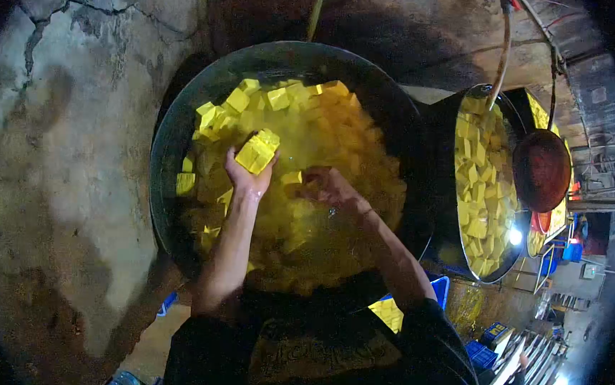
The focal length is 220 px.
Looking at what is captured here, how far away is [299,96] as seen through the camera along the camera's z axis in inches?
20.31

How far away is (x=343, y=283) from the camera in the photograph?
1.601 ft

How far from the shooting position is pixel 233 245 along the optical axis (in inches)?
13.77

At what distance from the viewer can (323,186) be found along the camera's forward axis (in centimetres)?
42.6

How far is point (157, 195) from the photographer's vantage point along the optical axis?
1.109ft

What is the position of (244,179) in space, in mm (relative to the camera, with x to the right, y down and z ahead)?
(-115, -23, 397)

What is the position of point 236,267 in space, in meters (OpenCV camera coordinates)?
(-0.115, 0.122, 0.333)

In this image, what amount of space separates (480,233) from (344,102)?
0.492m

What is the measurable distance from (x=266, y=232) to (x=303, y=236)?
0.287 feet

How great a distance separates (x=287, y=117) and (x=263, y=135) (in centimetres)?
13.7

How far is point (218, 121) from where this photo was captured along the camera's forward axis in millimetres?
457

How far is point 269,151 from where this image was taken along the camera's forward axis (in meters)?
0.422

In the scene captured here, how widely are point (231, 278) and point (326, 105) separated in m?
0.445

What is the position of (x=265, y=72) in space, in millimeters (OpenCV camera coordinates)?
(-97, -282, 460)

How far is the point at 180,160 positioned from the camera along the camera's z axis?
0.427 metres

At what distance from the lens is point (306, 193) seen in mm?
440
